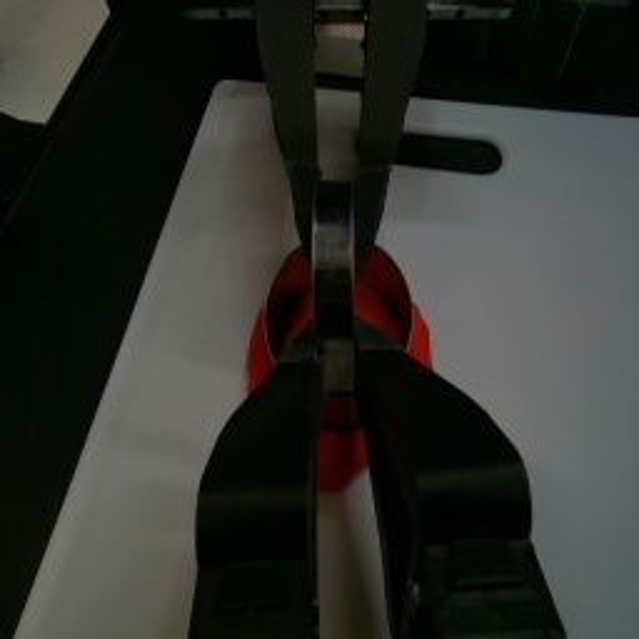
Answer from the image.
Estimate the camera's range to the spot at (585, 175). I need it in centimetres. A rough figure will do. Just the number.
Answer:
21
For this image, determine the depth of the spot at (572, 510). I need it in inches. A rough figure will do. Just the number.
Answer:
6
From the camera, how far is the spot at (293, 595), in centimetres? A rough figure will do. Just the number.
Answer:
7
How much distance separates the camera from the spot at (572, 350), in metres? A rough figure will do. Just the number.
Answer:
0.18
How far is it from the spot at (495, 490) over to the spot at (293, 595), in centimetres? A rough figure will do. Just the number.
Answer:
4
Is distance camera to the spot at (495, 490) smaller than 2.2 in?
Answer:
No.
